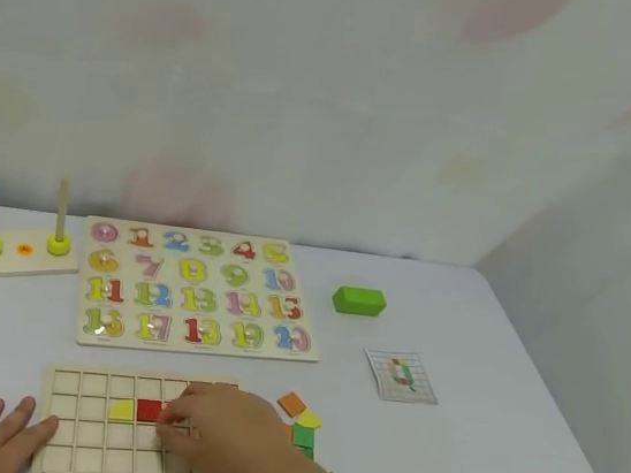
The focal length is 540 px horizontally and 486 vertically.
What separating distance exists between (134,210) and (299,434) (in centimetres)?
40.9

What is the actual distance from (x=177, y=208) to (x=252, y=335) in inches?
9.17

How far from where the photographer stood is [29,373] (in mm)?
504

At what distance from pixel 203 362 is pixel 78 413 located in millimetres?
163

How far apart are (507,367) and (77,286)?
23.35 inches

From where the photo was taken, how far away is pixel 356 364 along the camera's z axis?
0.717 metres

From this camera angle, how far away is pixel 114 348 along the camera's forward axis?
576mm

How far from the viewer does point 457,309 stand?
2.861 ft

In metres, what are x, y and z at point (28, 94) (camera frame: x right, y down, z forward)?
(-0.331, -0.188, 0.589)

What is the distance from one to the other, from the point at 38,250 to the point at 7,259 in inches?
1.60

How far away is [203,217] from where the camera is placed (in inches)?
30.61

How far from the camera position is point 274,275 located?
77.5 centimetres

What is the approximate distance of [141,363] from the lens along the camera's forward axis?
0.577m

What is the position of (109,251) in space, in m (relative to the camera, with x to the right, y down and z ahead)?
(-0.265, 0.019, 0.672)

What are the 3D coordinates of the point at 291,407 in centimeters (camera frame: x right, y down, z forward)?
(-2.5, 21.8, 62.3)

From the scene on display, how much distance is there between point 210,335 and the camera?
0.647 m

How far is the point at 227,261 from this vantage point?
0.756m

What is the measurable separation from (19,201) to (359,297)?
50.8 centimetres
